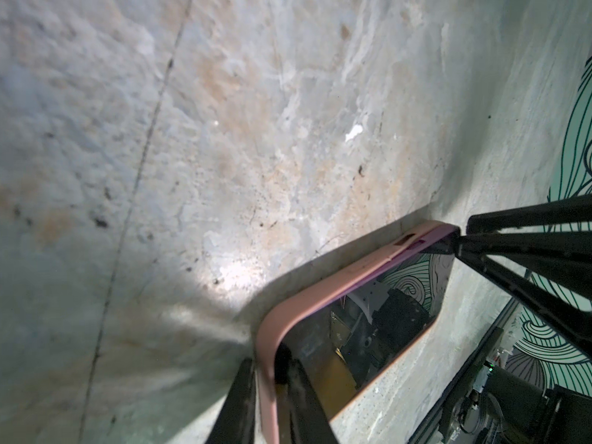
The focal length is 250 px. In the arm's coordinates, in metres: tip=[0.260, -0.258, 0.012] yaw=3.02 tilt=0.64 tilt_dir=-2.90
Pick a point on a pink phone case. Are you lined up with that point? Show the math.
Pink phone case: at (303, 303)
Where the gripper would land if lowered vertically: (267, 373)
Error right in the image ≈ 0.014 m
Error up in the image ≈ 0.024 m
Image right, in the arm's axes = (cos(yaw), sin(yaw)) = (cos(3.02), sin(3.02)) = (-0.993, 0.121)
Image up, in the arm's axes = (-sin(yaw), cos(yaw)) = (-0.121, -0.993)
Move = error right × image right + error up × image up = 0.014 × (-0.993, 0.121) + 0.024 × (-0.121, -0.993) = (-0.017, -0.022) m
New position = tip + move = (0.260, -0.258) + (-0.017, -0.022) = (0.243, -0.280) m
Length of the move = √((-0.017)² + (-0.022)²) = 0.028 m
Lined up (within 0.02 m)? 0.028 ≥ 0.02, so no
